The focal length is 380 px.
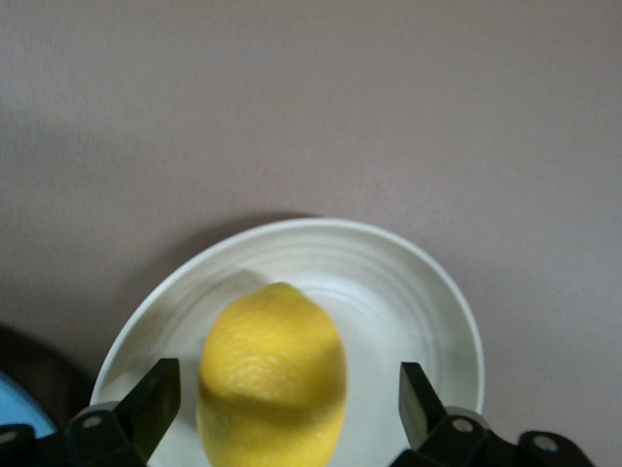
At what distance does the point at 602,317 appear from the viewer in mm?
262

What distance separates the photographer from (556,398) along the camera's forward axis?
0.26m

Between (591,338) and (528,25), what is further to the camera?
(591,338)

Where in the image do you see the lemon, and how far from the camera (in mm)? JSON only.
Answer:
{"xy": [271, 375], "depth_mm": 136}

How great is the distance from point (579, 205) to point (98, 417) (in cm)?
28.3

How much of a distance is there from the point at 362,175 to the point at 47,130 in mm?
144

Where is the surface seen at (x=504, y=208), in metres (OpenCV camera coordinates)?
(0.116, -0.018, 0.228)

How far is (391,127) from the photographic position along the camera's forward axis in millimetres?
200

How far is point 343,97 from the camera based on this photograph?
19.0 cm

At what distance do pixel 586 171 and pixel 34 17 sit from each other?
0.31m

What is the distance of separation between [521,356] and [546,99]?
0.16m

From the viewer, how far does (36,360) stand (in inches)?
6.46

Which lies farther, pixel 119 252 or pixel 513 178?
pixel 513 178

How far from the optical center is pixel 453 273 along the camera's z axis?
221 mm

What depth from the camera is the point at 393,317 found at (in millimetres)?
204

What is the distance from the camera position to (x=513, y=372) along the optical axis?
0.24 metres

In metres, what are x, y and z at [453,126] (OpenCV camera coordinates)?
(0.078, -0.062, 0.211)

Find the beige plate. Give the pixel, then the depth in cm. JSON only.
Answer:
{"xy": [428, 310], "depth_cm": 19.8}

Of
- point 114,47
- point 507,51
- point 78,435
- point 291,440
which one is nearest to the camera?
point 78,435
